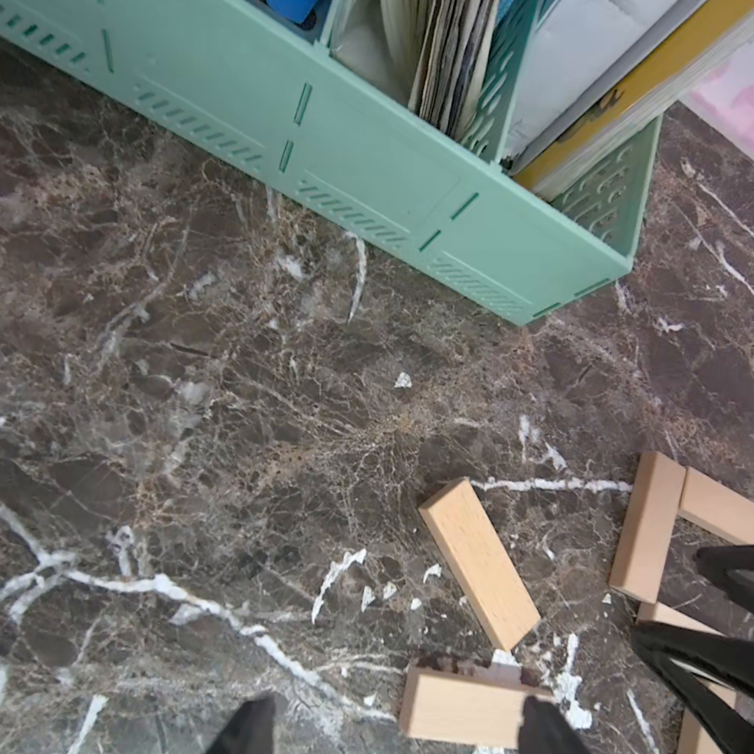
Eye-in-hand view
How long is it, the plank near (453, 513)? 3.6in
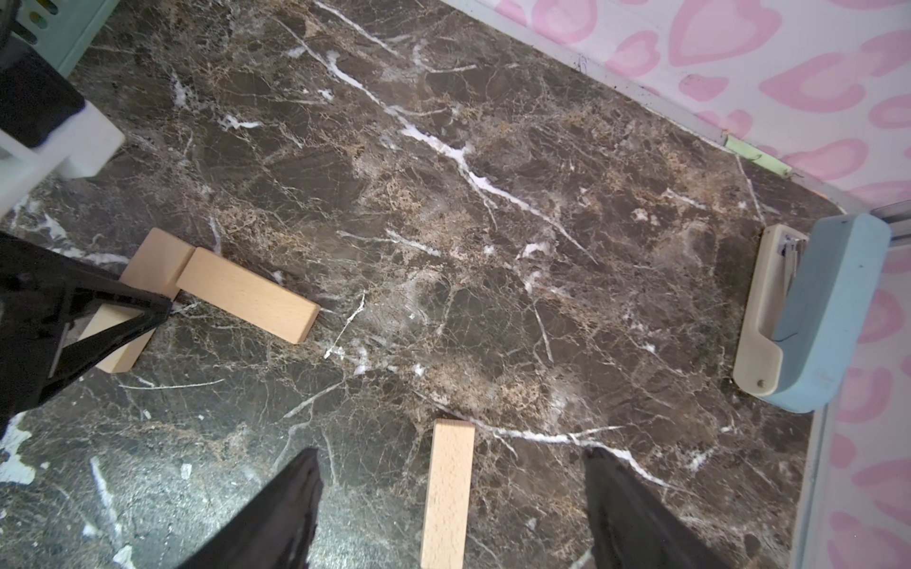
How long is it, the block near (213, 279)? 3.7in
